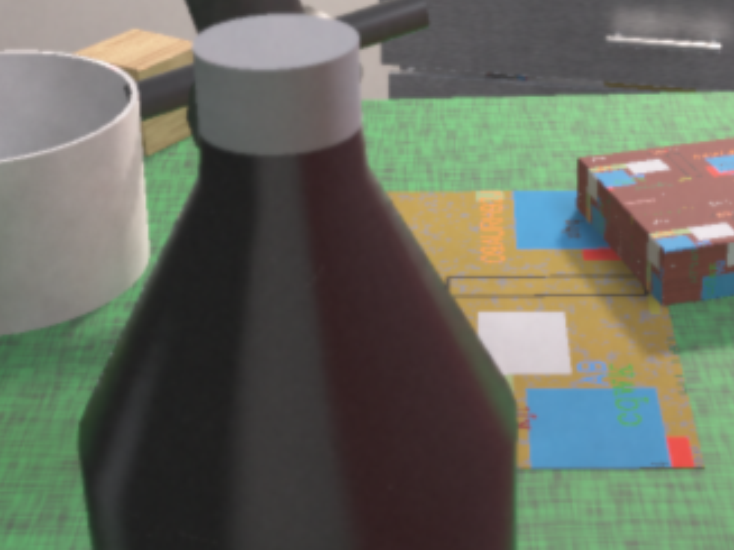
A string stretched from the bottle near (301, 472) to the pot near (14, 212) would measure 56 cm.
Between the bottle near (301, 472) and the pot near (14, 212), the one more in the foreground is the bottle.
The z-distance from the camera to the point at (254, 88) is 29 cm.
